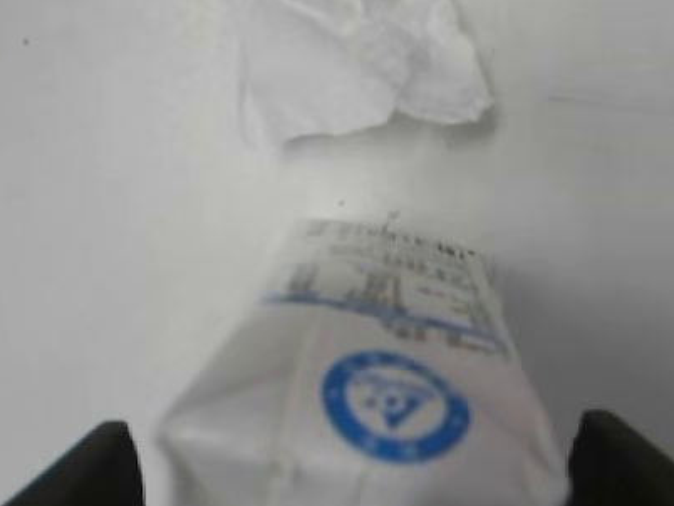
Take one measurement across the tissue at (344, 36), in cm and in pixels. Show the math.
Actual size: about 3.8 cm
Edge pixels: (242, 43), (461, 30)
Size in pixels = sqrt((461 - 242)^2 + (43 - 30)^2) = 219 px
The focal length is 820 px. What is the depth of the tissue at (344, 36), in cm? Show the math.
Distance = focal length * actual size / size in pixels = 820 * 3.8 / 219 = 14.2 cm
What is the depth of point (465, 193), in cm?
16.5
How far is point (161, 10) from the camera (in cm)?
16.1
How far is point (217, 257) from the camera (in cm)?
17.2
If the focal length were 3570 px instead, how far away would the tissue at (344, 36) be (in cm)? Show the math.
Distance = focal length * actual size / size in pixels = 3570 * 3.8 / 219 = 61.9 cm
